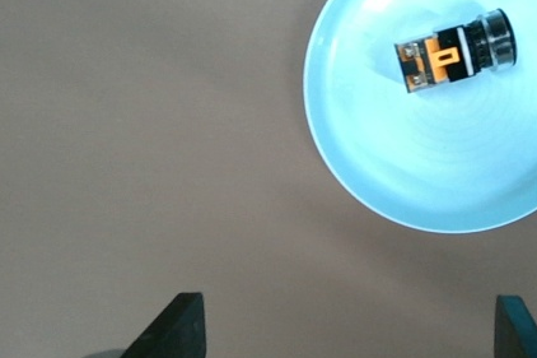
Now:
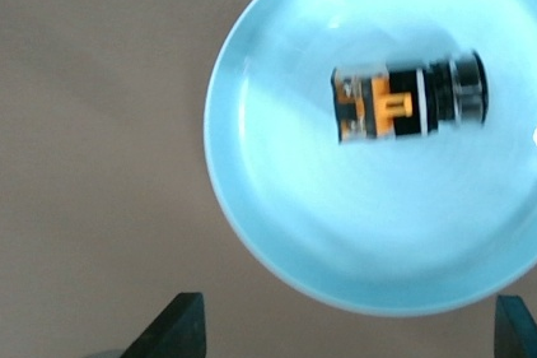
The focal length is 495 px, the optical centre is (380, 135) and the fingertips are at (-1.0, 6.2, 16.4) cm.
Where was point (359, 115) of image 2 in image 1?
[420, 69]
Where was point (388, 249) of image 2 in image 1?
[457, 181]
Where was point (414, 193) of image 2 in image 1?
[471, 131]
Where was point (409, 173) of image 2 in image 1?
[464, 116]
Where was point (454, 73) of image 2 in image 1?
[487, 27]
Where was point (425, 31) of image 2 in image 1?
[459, 3]
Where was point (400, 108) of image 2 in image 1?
[449, 59]
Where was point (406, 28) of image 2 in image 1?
[444, 3]
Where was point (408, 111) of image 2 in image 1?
[456, 60]
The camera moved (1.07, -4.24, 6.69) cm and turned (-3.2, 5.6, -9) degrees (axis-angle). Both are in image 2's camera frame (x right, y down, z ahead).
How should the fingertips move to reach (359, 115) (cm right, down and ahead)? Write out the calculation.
Match in image 1: (420, 69)
Lens distortion: small
Corrected for the turn = (420, 69) rotated by (3.2, -5.6, 9) degrees = (384, 44)
Parallax in y = 44 - 115 = -71 px
Pixels from centre = 44 - 135 = -91 px
Depth = (focal length * move down - pixels from centre * move ahead) / parallax = (495 * (-4.24) - (-91) * 6.69) / (-71) = (-2098.8 - (-608.79)) / (-71) = -1490.01 / (-71) = 21.0 cm
Right of the camera = (x - centre x) * depth / focal length = (359 - 380) * 21.0 / 495 = -0.9 cm
Down from the camera = (y - centre y) * depth / focal length = (115 - 135) * 21.0 / 495 = -0.8 cm
Offset = (right, down, depth) - fingertips = (-0.9, -0.8, 21.0) - (-1.0, 6.2, 16.4) = (0.1, -7.0, 4.6) cm
If I closed now, would that point be between the fingertips? no
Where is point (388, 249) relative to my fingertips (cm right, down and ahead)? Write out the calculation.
Match in image 1: (457, 181)
Lens distortion: small
Corrected for the turn = (457, 181) rotated by (3.2, -5.6, 9) degrees = (402, 161)
Parallax in y = 161 - 249 = -88 px
Pixels from centre = 161 - 135 = 26 px
Depth = (focal length * move down - pixels from centre * move ahead) / parallax = (495 * (-4.24) - 26 * 6.69) / (-88) = (-2098.8 - 173.94) / (-88) = -2272.74 / (-88) = 25.8 cm
Right of the camera = (x - centre x) * depth / focal length = (388 - 380) * 25.8 / 495 = 0.4 cm
Down from the camera = (y - centre y) * depth / focal length = (249 - 135) * 25.8 / 495 = 5.9 cm
Offset = (right, down, depth) - fingertips = (0.4, 5.9, 25.8) - (-1.0, 6.2, 16.4) = (1.4, -0.3, 9.4) cm
If I closed now, would that point be between the fingertips? no
